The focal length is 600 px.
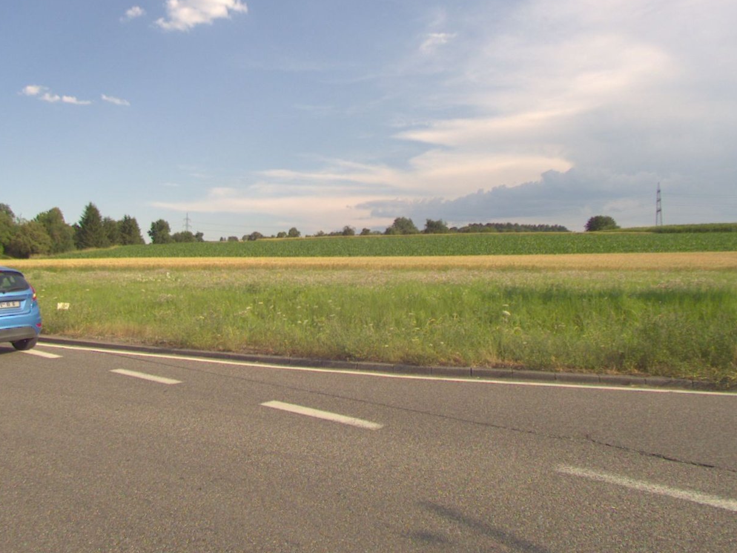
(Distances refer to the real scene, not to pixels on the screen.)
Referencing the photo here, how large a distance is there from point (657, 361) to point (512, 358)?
69.1 inches

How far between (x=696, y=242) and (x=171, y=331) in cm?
8858

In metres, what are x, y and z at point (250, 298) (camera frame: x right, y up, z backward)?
(-2.88, -0.52, -14.41)

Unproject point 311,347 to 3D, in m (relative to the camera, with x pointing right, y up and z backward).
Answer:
(-0.86, -1.03, -9.04)

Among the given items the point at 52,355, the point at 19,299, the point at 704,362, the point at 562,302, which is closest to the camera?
the point at 19,299

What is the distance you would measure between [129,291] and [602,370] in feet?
52.9

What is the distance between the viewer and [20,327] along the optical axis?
7844 mm

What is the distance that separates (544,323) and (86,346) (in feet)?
26.7

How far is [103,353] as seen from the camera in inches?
372

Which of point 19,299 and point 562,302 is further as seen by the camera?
point 562,302

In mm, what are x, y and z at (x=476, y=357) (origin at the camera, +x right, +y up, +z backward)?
(1381, -1028, -8274)

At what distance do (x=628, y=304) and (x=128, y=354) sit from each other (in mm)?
9204

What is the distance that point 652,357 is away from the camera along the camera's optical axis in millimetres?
8382

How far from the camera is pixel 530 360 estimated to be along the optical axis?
8541 mm

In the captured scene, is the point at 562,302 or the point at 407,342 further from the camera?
the point at 562,302

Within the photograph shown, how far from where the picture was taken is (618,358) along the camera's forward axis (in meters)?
8.78

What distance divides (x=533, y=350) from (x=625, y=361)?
1.13 metres

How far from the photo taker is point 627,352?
28.1 feet

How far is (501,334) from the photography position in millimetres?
11078

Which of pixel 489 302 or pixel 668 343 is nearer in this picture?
pixel 668 343

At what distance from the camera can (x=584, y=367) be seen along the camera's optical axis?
27.3ft

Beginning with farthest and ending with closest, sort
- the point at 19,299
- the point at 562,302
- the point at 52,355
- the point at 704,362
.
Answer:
the point at 562,302 → the point at 52,355 → the point at 704,362 → the point at 19,299

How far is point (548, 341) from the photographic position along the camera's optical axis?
899cm
